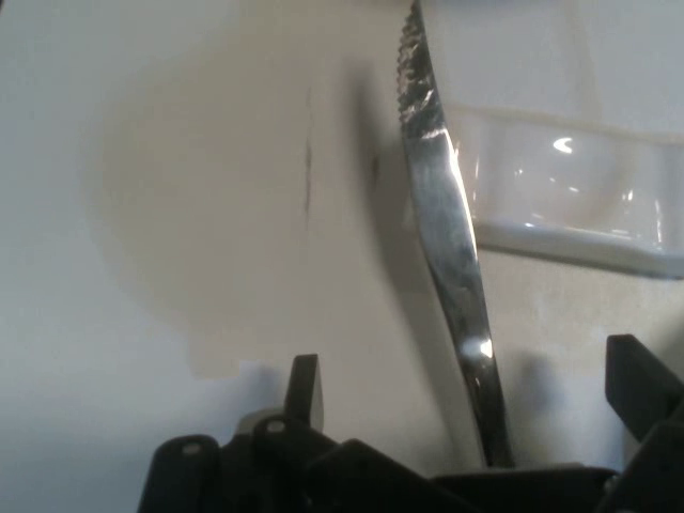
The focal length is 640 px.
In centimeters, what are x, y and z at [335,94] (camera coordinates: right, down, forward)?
(-0.3, -5.5, 22.2)

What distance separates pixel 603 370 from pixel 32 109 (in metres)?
0.203

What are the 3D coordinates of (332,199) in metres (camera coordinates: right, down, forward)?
(-0.003, -0.019, 0.214)

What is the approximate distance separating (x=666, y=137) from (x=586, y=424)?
10.3 centimetres

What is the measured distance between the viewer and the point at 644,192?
207 mm

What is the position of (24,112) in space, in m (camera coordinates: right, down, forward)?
(-0.105, -0.047, 0.215)

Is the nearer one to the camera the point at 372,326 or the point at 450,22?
the point at 372,326

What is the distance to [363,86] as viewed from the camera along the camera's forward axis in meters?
0.223

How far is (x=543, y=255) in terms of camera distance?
21.2 centimetres

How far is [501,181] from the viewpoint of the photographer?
0.672 feet

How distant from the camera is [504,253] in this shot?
21.2 cm

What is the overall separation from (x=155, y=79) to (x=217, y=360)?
3.83 inches

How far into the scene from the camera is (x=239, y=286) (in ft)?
0.676

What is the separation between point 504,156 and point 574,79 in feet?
0.154

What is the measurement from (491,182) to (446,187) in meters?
0.020

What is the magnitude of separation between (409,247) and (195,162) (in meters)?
0.076

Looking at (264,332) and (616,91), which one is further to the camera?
(616,91)

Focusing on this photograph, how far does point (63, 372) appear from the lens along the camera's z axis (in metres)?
0.198

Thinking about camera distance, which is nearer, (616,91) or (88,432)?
(88,432)

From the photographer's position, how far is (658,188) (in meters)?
0.207

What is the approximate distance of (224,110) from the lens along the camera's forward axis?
0.219 meters
